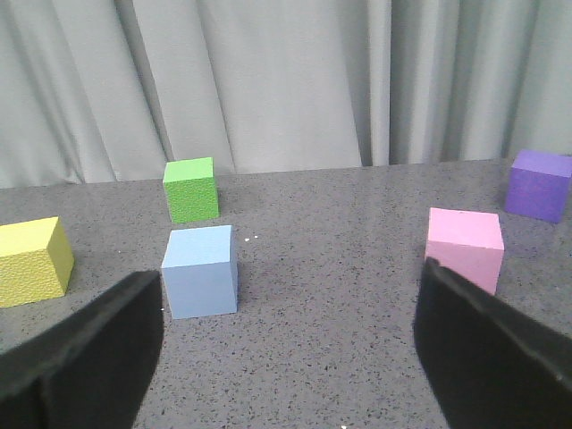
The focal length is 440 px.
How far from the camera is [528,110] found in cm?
67.2

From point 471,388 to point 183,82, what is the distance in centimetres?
58.6

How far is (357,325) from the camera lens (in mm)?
390

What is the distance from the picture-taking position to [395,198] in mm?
583

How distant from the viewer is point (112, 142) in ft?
2.149

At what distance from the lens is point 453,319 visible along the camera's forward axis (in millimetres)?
91

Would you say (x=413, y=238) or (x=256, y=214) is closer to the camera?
(x=413, y=238)

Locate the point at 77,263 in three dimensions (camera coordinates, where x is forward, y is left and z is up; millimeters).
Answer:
(501, 238, -78)

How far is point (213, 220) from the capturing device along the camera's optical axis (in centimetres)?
56.5

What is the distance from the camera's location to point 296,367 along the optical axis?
1.165 ft

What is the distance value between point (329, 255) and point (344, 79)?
0.273 meters

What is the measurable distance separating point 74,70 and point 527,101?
66.5 cm

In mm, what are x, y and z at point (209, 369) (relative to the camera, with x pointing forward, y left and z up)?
(359, 63, -142)

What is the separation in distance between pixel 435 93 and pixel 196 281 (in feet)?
1.491

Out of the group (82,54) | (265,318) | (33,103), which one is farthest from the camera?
(33,103)

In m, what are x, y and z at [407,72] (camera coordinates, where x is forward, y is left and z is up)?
(0.645, -0.178, 0.178)

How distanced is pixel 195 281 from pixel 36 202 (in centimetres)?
38.2

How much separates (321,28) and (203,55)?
0.538 ft

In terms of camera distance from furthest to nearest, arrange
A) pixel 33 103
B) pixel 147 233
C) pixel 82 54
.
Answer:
pixel 33 103 > pixel 82 54 > pixel 147 233

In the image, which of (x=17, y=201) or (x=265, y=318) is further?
(x=17, y=201)

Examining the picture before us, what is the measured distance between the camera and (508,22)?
592mm

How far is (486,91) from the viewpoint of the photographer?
636 mm

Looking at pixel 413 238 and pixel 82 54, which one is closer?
pixel 413 238
